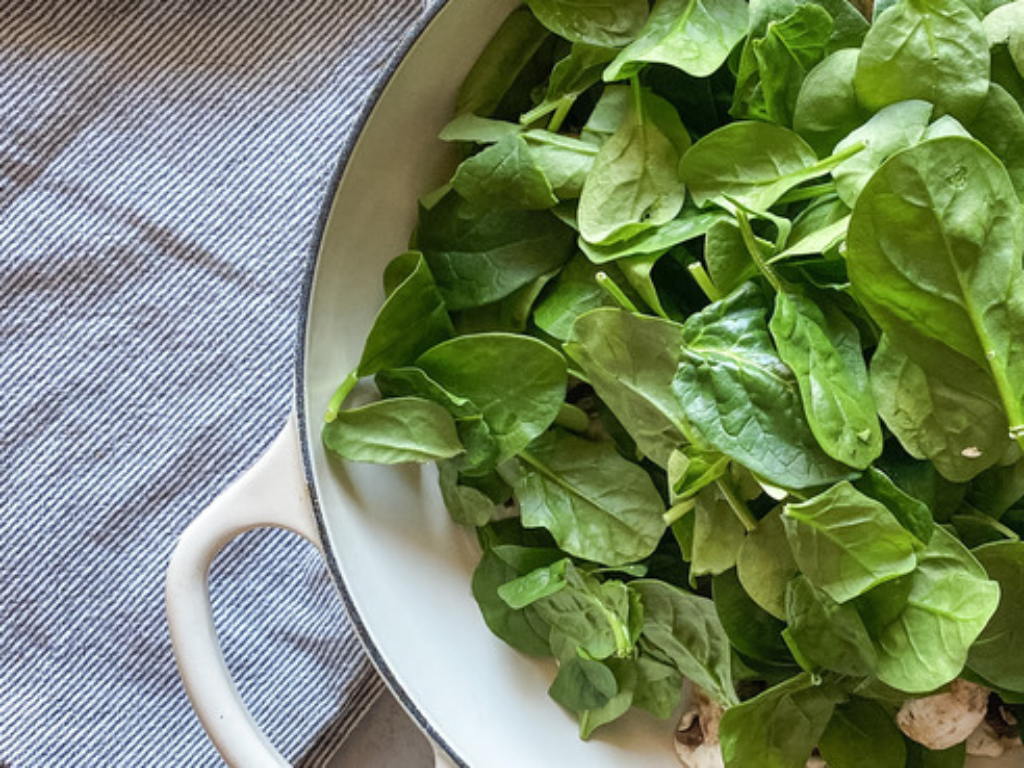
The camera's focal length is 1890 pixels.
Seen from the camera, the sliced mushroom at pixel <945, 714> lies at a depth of 52.5 centimetres.
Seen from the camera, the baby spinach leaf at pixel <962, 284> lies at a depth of 46.3 centimetres.
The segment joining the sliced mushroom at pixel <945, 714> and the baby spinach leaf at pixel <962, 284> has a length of 13.4 centimetres.
